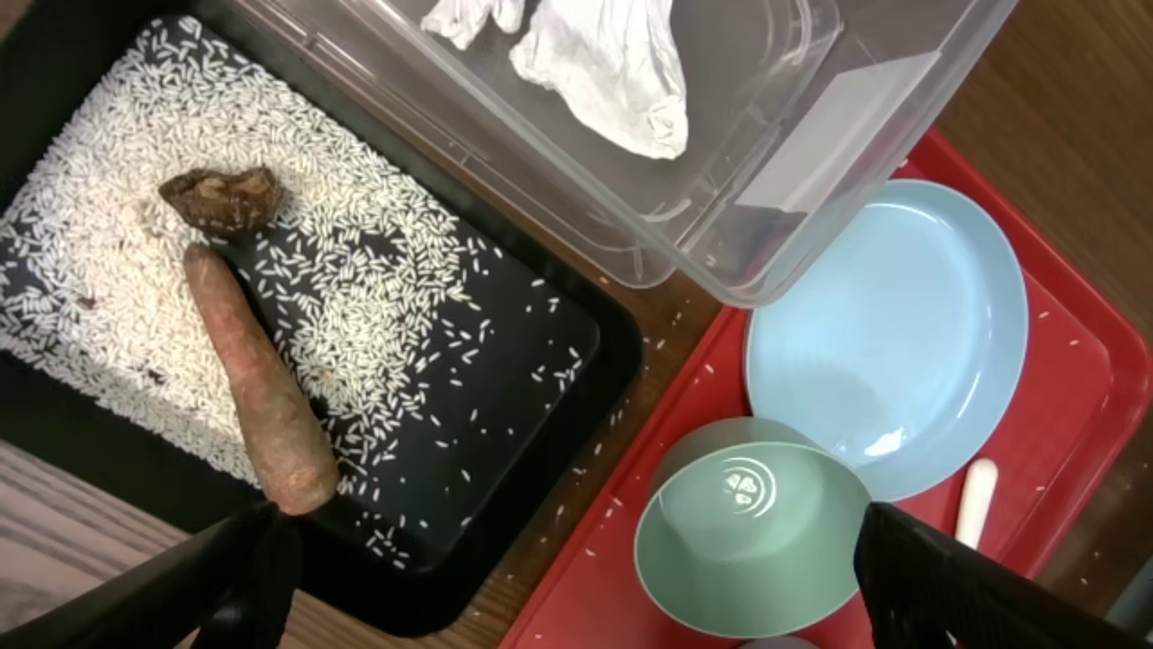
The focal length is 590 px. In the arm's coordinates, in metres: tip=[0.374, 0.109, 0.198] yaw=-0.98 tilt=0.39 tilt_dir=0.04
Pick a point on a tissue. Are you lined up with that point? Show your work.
Tissue: pixel (604, 63)
Spot straight below the gripper: (489, 343)
Gap right in the picture ≈ 0.052 m
Gap up in the picture ≈ 0.133 m
Picture right, in the arm's axes = (cos(yaw), sin(yaw)) = (cos(-0.98), sin(-0.98)) = (0.557, -0.830)
Picture up, in the arm's axes = (-sin(yaw), cos(yaw)) = (0.830, 0.557)
Move = gap right · picture right + gap up · picture up = 0.052 · (0.557, -0.830) + 0.133 · (0.830, 0.557) = (0.139, 0.031) m
Target = tip + move = (0.374, 0.109) + (0.139, 0.031) = (0.513, 0.140) m
Distance to move = √(0.139² + 0.031²) = 0.142 m
Lined up (within 0.02 m)? 0.142 ≥ 0.02, so no
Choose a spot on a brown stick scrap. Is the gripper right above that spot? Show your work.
Brown stick scrap: pixel (262, 386)
Spot straight below the gripper: (489, 343)
Gap right in the picture ≈ -0.100 m
Gap up in the picture ≈ -0.015 m
Picture right, in the arm's axes = (cos(yaw), sin(yaw)) = (cos(-0.98), sin(-0.98)) = (0.557, -0.830)
Picture up, in the arm's axes = (-sin(yaw), cos(yaw)) = (0.830, 0.557)
Move = gap right · picture right + gap up · picture up = -0.100 · (0.557, -0.830) + (-0.015) · (0.830, 0.557) = (-0.068, 0.075) m
Target = tip + move = (0.374, 0.109) + (-0.068, 0.075) = (0.306, 0.184) m
Distance to move = √((-0.068)² + 0.075²) = 0.101 m
Lined up (within 0.02 m)? 0.101 ≥ 0.02, so no
